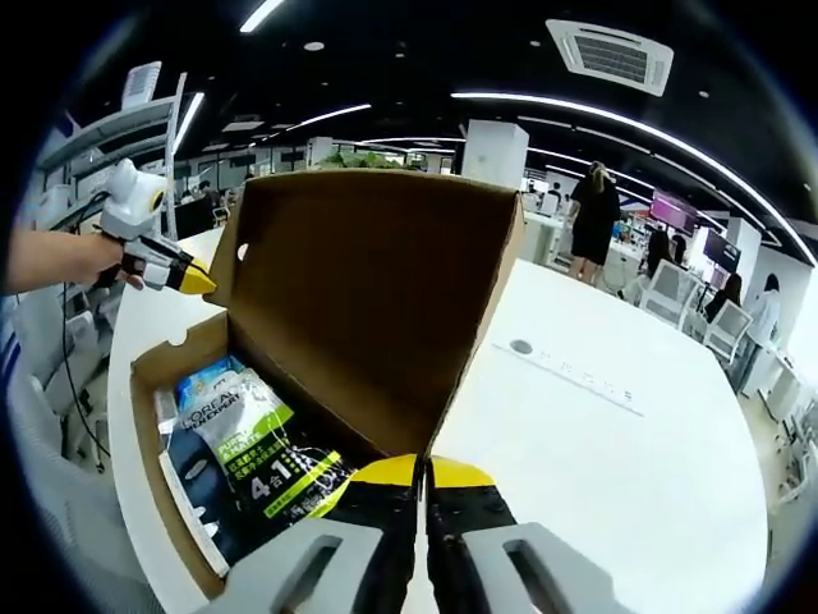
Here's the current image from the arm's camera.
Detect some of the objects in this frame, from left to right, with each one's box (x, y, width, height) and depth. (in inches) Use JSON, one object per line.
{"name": "brown cardboard box", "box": [132, 170, 391, 429], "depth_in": 6.3}
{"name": "blue plastic packet", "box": [175, 356, 69, 57], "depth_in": 8.8}
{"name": "white power strip", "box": [492, 339, 152, 78], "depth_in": 16.9}
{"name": "white office chair", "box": [521, 193, 18, 19], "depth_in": 179.3}

